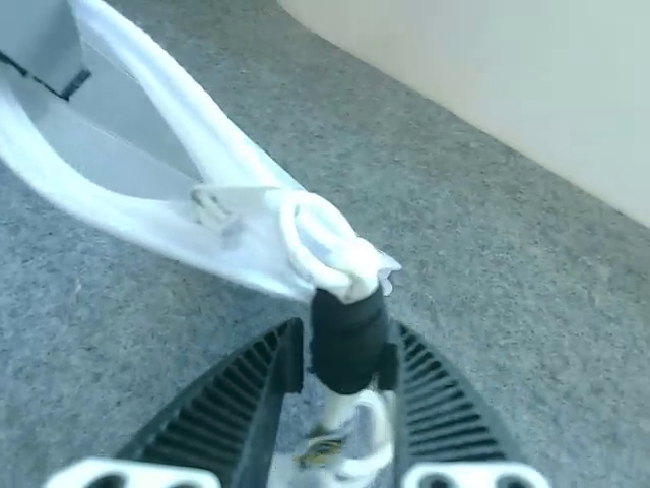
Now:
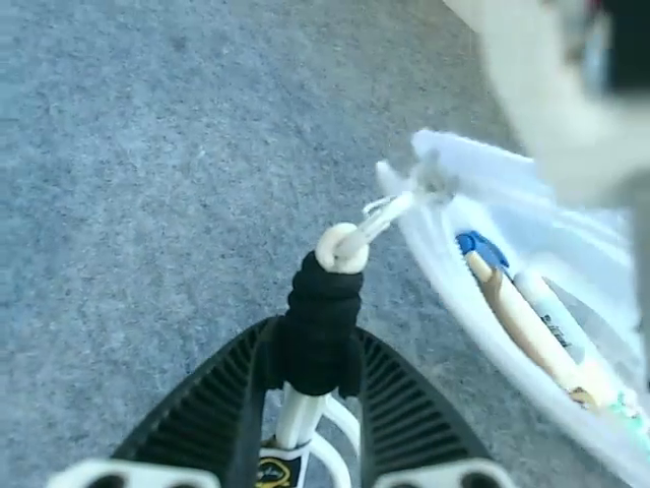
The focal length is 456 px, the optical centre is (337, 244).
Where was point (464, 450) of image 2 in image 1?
on the gripper
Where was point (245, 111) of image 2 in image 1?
hidden
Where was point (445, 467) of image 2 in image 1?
on the gripper
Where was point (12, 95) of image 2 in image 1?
out of view
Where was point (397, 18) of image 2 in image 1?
[291, 65]
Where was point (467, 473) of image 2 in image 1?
on the gripper
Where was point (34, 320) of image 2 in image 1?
out of view
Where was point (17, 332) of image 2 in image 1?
out of view
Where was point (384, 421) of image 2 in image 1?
on the gripper
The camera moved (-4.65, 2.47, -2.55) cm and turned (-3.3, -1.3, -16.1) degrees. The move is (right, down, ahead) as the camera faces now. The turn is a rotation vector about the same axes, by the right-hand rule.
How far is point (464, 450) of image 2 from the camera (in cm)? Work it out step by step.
In image 1: it moves with the camera, so can't triangulate
Depth ≈ 8.1 cm
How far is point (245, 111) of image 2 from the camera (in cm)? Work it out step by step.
In image 1: hidden, so can't triangulate
Depth ≈ 31.5 cm
